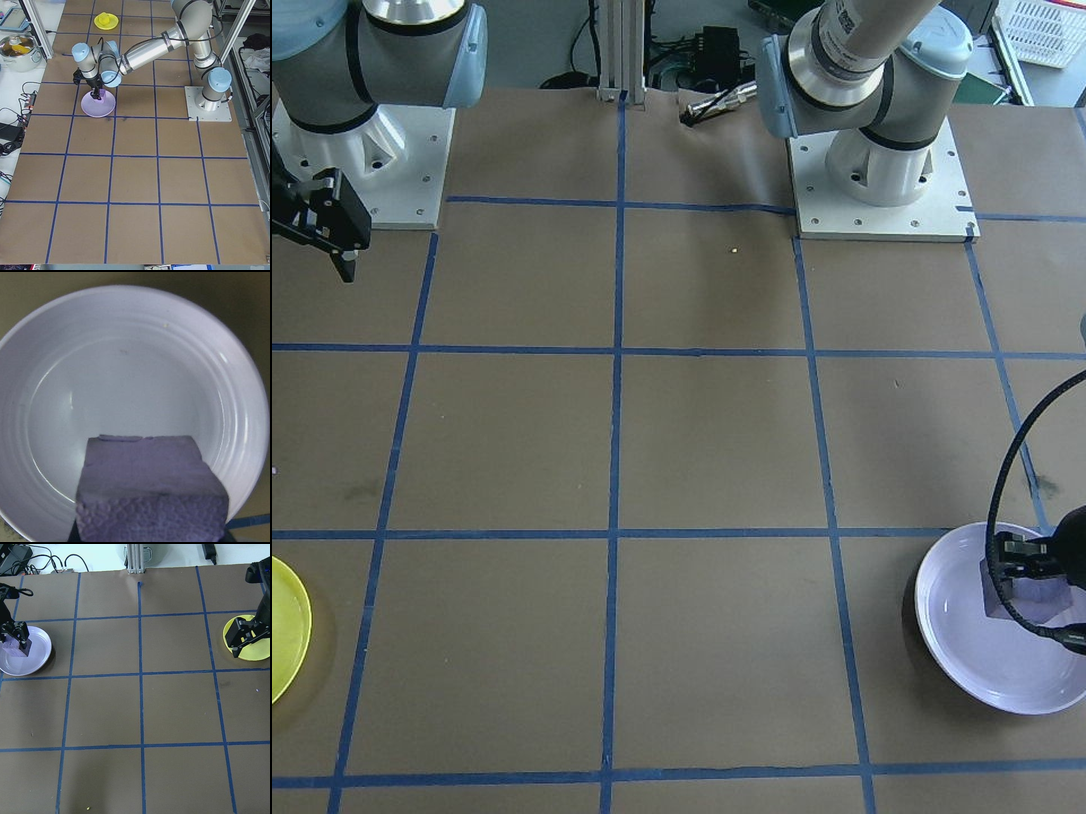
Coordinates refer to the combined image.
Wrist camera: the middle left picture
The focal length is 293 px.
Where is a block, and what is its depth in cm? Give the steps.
Location: (152, 499)
Endpoints: (76, 501), (228, 501)
Apparent size = 228 - 76 = 152 px
True size ≈ 5.9 cm
Depth = focal length × true size / apparent size = 293 × 5.9 / 152 = 11.4 cm
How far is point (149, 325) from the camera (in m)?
0.192
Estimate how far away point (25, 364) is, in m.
0.193
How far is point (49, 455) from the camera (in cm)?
21.9
